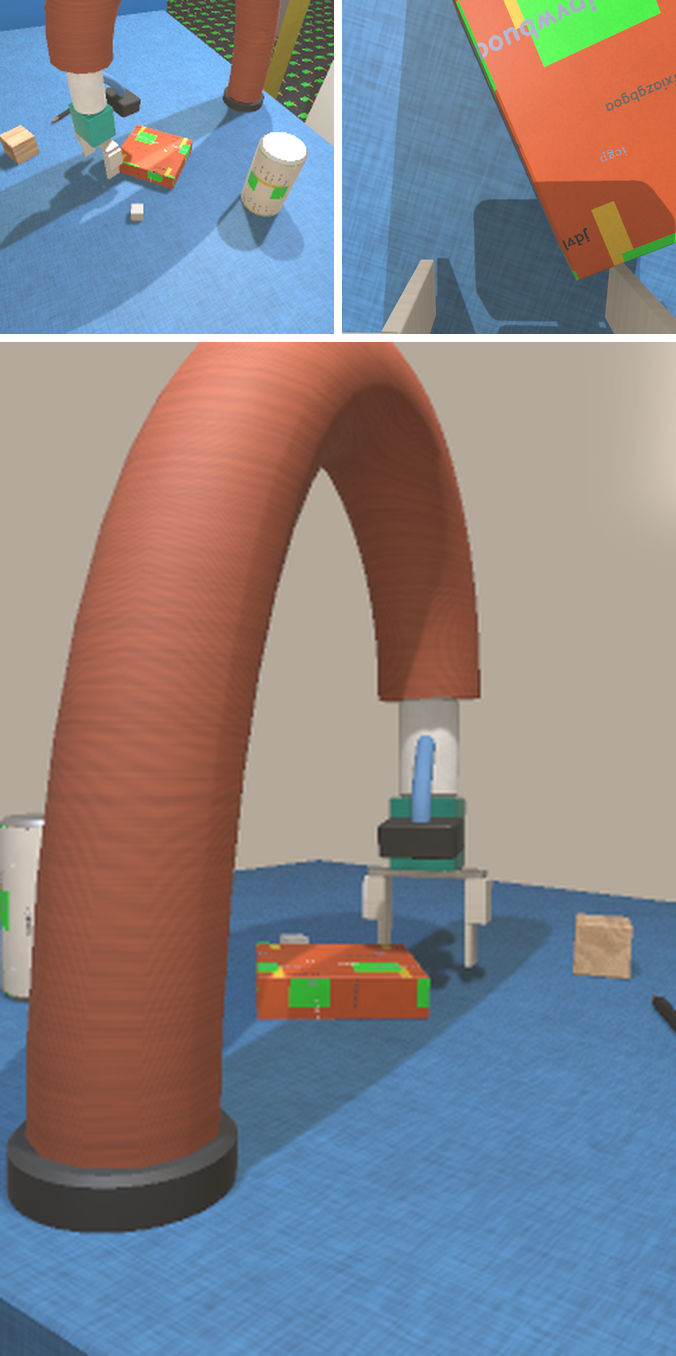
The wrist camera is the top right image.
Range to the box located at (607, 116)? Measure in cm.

It's 7.0 centimetres away.

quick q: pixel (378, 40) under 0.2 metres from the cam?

Yes

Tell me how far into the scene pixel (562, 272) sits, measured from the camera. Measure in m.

0.105 metres from the camera.

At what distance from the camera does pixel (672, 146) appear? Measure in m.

Around 0.072 metres.

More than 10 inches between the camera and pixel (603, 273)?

No

